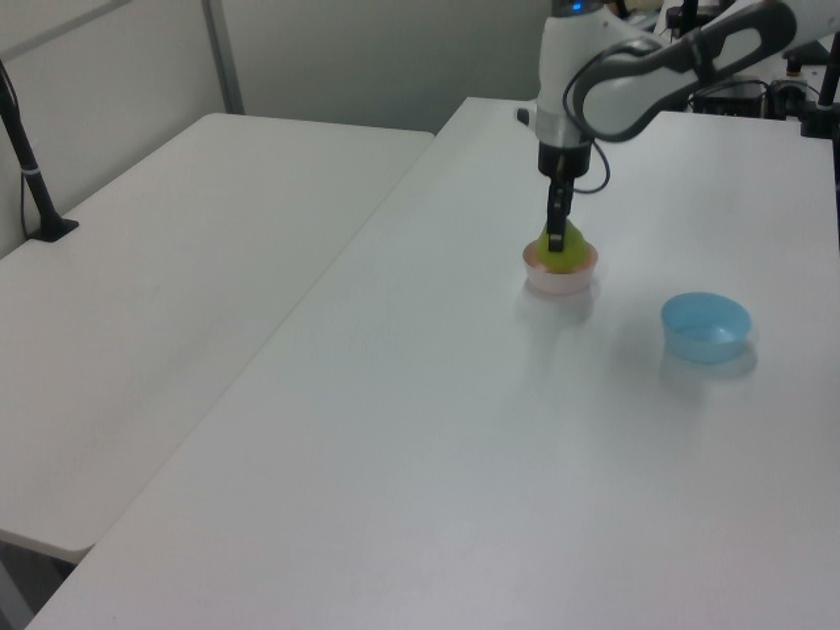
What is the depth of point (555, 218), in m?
1.15
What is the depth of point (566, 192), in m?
1.15
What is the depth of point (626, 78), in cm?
93.3
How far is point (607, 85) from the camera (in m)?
0.94
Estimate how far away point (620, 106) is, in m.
0.94
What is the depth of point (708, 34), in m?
0.88
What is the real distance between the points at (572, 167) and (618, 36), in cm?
18.9
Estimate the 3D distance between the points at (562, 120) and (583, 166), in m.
0.09
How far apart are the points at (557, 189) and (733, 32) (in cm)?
34.1
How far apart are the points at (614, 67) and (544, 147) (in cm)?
20.7
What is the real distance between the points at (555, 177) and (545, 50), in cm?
18.0
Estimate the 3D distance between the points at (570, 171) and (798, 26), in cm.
35.1
